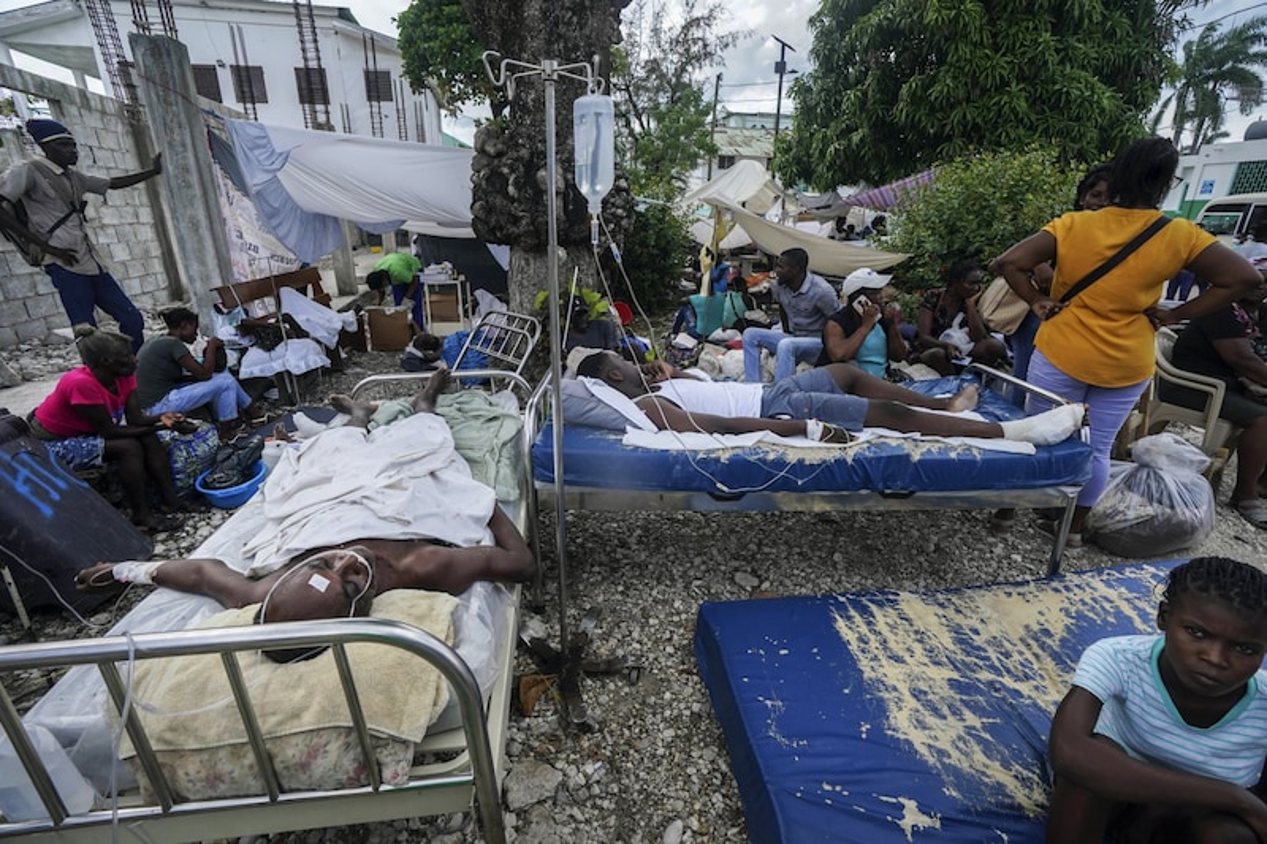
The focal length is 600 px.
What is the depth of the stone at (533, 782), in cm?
214.5
